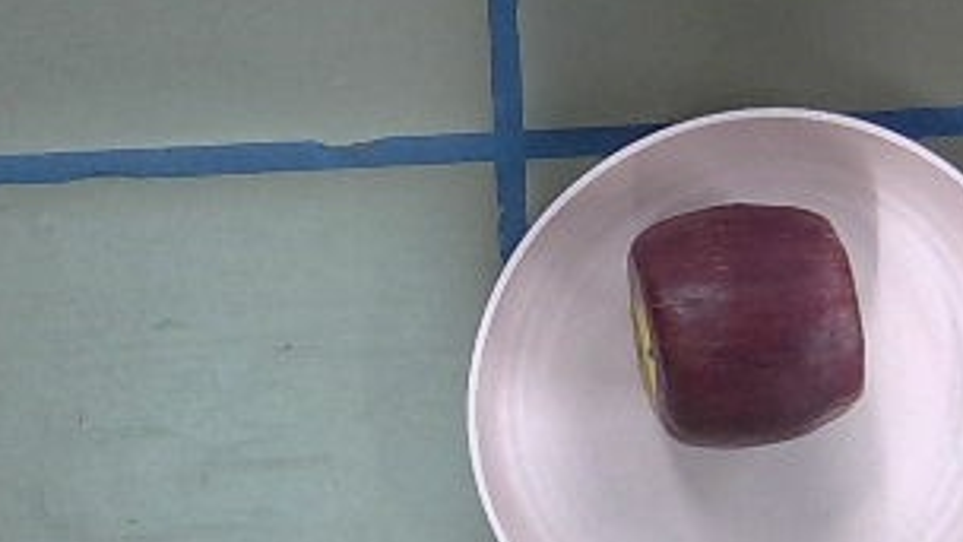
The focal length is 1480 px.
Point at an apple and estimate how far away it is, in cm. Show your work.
Location: (749, 318)
Edge pixels: (730, 203), (764, 442)
Size in pixels = √((764 - 730)² + (442 - 203)²) = 241 px
True size ≈ 7.3 cm
Distance from the camera = focal length × true size / size in pixels = 1480 × 7.3 / 241 = 44.8 cm
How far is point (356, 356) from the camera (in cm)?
50.8
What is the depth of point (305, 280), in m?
0.502
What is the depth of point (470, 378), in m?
0.479
